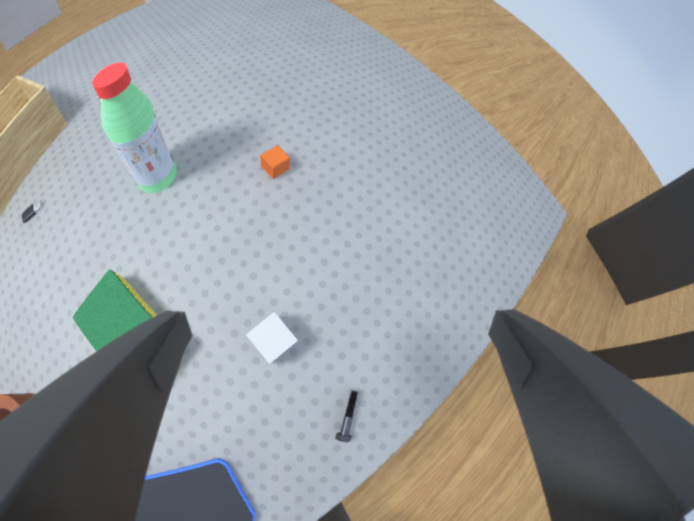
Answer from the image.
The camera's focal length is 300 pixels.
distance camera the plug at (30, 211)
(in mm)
217 mm

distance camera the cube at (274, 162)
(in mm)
286 mm

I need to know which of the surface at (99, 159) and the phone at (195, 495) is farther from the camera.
the surface at (99, 159)

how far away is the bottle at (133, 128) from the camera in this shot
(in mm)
185 mm

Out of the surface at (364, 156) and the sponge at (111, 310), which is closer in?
the sponge at (111, 310)

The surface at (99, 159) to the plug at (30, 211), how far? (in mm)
113 mm

